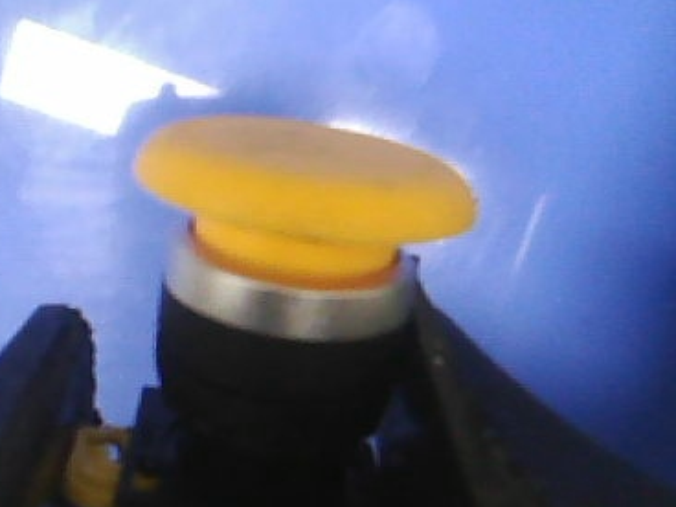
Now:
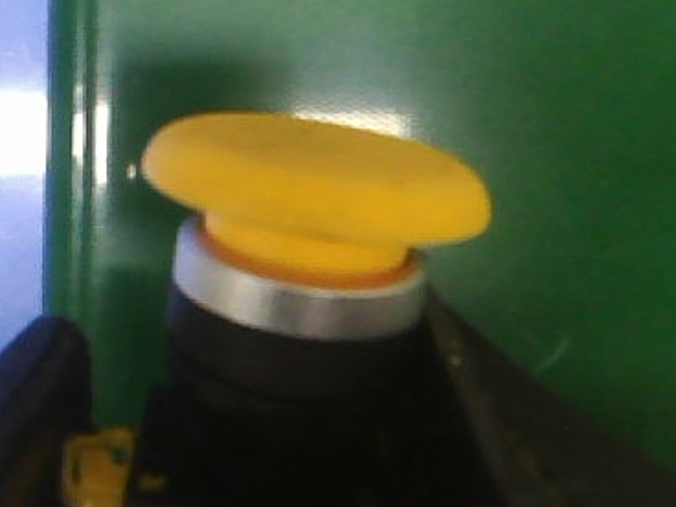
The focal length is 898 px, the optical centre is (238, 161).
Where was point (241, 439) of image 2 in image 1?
moved
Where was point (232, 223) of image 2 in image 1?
moved
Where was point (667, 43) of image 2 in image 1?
out of view
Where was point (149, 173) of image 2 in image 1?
moved
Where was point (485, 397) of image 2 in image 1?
on the gripper
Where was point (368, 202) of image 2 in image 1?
moved
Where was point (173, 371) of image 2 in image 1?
on the gripper
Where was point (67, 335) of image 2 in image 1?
on the gripper
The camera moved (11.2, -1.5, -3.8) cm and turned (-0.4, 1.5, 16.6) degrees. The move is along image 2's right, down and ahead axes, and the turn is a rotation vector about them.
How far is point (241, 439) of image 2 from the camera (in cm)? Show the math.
Same point in image 1: it moved, so can't triangulate
Estimated depth: about 10.5 cm
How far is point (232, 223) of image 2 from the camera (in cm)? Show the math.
Same point in image 1: it moved, so can't triangulate
Estimated depth: about 10.6 cm
